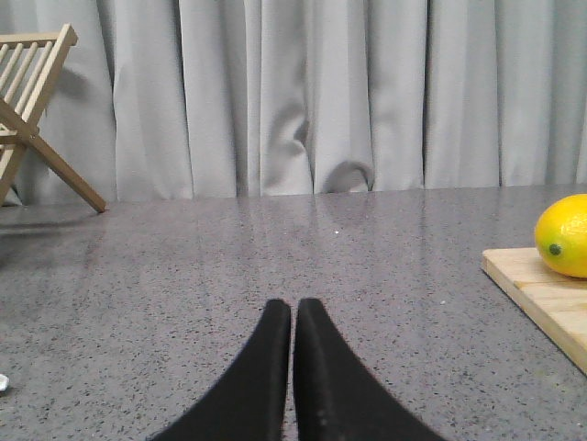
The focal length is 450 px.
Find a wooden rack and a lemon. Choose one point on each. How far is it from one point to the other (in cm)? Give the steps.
Wooden rack: pixel (32, 102), depth ≈ 55.3 cm
Lemon: pixel (564, 235), depth ≈ 32.9 cm
Offset across the image ≈ 53.1 cm
Depth offset = 55.3 − 32.9 = 22.4 cm
Total distance = √(offset across the image² + depth offset²) = √(53.1² + 22.4²) = 57.6 cm
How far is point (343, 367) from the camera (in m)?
0.082
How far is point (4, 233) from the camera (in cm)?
60.7
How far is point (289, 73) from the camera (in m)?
0.705
